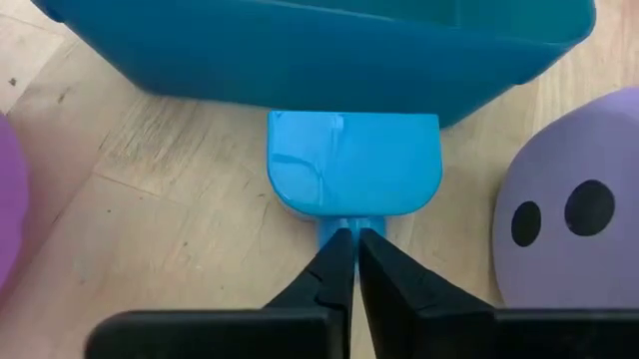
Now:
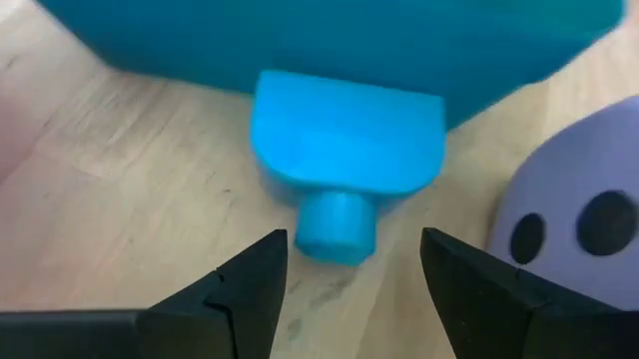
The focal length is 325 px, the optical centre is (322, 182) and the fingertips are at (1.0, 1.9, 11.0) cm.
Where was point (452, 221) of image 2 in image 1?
[460, 208]
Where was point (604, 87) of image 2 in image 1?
[588, 73]
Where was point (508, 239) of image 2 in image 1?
[510, 225]
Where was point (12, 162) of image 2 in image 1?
[76, 183]
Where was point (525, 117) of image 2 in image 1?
[520, 106]
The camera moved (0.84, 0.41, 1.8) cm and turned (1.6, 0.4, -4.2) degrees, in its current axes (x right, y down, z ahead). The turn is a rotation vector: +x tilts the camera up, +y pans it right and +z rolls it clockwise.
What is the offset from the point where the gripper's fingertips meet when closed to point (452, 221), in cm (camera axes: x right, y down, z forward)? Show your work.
In image 1: (460, 208)
Lens distortion: small
Corrected for the turn = (460, 208) rotated by (-1.6, -0.4, 4.2) degrees = (455, 227)
Shift in y = 227 - 221 = 6 px, too small to triangulate
Depth ~ 12.7 cm
Right of the camera = (x - centre x) * depth / focal length = (452 - 322) * 12.7 / 325 = 5.1 cm
Down from the camera = (y - centre y) * depth / focal length = (221 - 182) * 12.7 / 325 = 1.5 cm
From the fingertips = (right, down, depth) - fingertips = (5.1, 1.5, 12.7) - (1.0, 1.9, 11.0) = (4.1, -0.4, 1.7) cm
Is that point where the fingertips would close? no
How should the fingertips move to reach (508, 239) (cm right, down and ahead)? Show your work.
In image 1: (510, 225)
Lens distortion: small
Corrected for the turn = (510, 225) rotated by (-1.6, -0.4, 4.2) degrees = (504, 248)
Shift in y = 248 - 239 = 9 px, too small to triangulate
Depth ~ 11.1 cm
Right of the camera ~ 6.5 cm
Down from the camera ~ 2.0 cm
From the fingertips = (right, down, depth) - fingertips = (6.5, 2.0, 11.1) - (1.0, 1.9, 11.0) = (5.5, 0.1, 0.1) cm
Is that point where the fingertips would close? no
